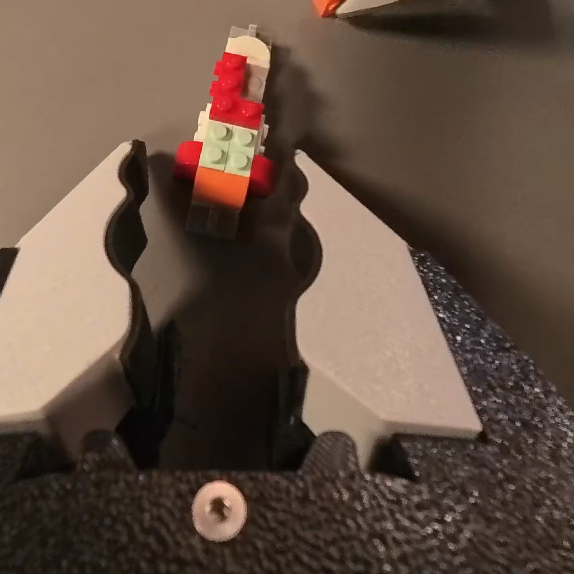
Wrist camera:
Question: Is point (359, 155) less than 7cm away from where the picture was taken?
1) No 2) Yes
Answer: 1) No

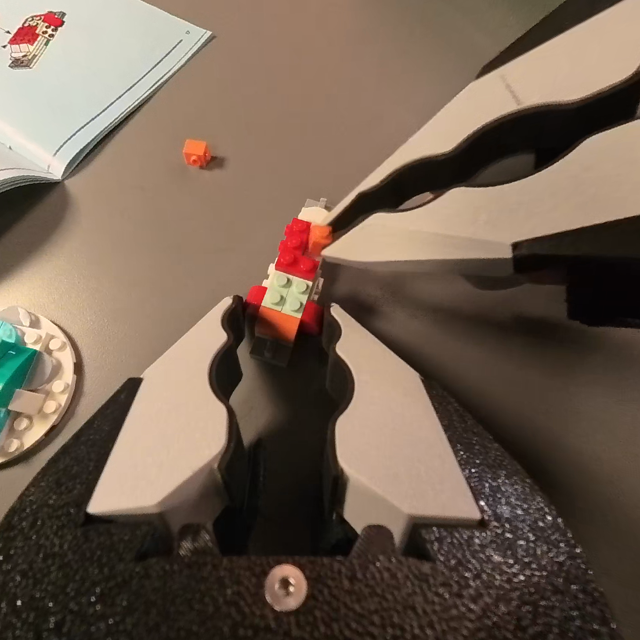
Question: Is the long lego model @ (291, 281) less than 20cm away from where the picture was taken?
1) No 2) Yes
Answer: 2) Yes

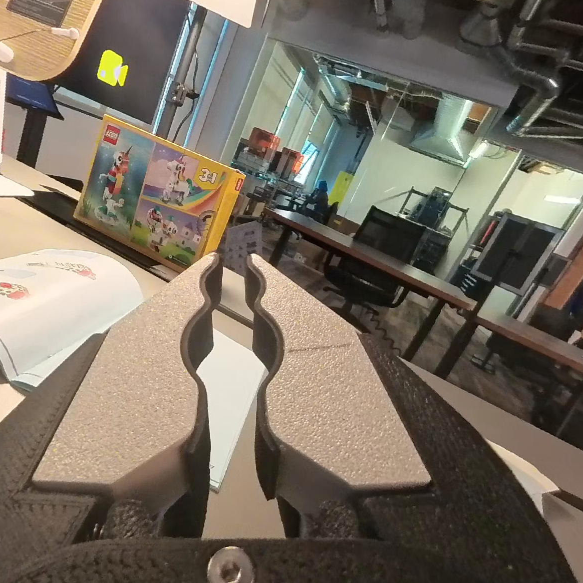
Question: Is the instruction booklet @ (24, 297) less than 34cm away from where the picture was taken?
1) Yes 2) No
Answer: 1) Yes

